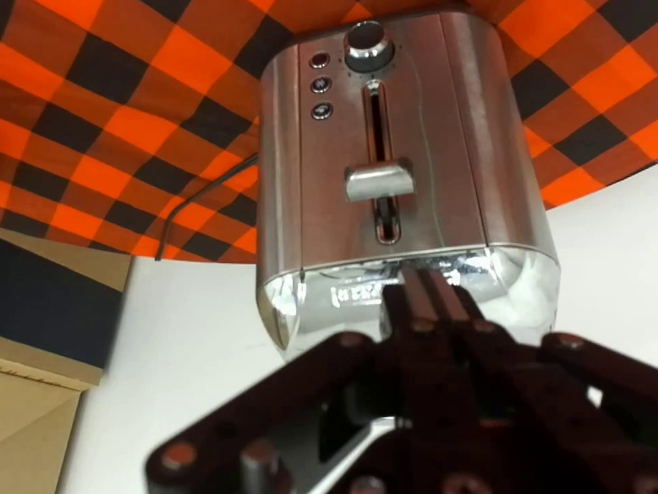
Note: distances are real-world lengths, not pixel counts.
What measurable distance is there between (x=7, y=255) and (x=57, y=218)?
0.42 m

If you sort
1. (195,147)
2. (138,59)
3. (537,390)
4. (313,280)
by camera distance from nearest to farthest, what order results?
(537,390) → (313,280) → (138,59) → (195,147)

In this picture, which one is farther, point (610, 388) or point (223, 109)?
point (223, 109)

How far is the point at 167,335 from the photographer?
83.4 cm

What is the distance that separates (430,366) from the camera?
0.11 metres

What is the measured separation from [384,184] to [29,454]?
857 millimetres

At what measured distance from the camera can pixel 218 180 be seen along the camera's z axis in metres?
0.42

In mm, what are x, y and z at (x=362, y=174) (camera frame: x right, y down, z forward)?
(15, -31, 218)

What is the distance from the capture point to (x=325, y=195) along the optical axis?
245mm

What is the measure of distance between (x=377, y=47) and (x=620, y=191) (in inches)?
12.22

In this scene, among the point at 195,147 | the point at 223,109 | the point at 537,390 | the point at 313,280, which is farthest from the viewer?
the point at 195,147

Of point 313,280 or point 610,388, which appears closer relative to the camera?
point 610,388

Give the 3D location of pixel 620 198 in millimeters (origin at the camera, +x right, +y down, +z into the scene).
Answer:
(262, -44, 453)

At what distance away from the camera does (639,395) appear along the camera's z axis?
0.344ft

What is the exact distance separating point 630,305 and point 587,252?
0.06 metres

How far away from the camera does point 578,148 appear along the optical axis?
394mm

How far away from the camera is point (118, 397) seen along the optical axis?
0.84 meters

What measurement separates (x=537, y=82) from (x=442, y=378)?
0.987ft

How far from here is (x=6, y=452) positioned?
78.5 centimetres

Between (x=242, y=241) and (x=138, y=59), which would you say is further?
(x=242, y=241)

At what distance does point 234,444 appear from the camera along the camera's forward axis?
8.9 centimetres

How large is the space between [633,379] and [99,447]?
35.11 inches

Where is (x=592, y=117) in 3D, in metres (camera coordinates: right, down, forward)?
(0.192, -0.094, 0.366)
